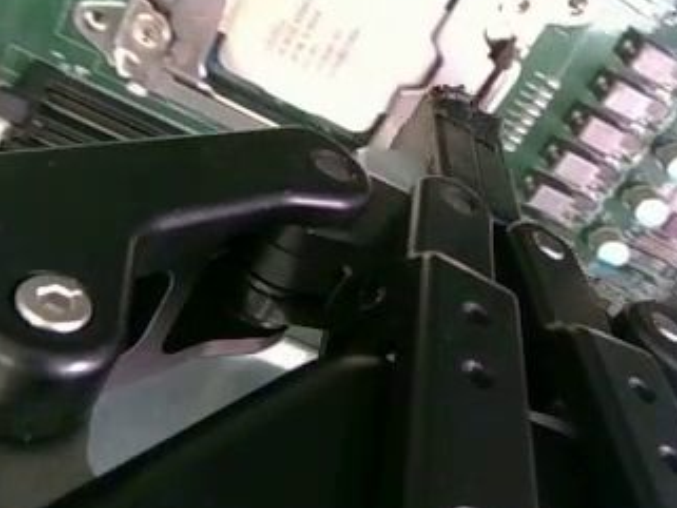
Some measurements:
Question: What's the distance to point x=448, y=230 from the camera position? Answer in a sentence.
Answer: Relative to the camera, point x=448, y=230 sits at a depth of 113 mm.

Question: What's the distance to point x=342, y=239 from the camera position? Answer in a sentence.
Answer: Relative to the camera, point x=342, y=239 sits at a depth of 111 mm.

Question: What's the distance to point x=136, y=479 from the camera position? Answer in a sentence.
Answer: Relative to the camera, point x=136, y=479 sits at a depth of 67 mm.

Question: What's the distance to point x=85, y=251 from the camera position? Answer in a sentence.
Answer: Relative to the camera, point x=85, y=251 sits at a depth of 80 mm.

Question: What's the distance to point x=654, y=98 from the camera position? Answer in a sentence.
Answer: Relative to the camera, point x=654, y=98 sits at a depth of 194 mm.

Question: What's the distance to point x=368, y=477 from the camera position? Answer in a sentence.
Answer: Relative to the camera, point x=368, y=477 sits at a depth of 76 mm.

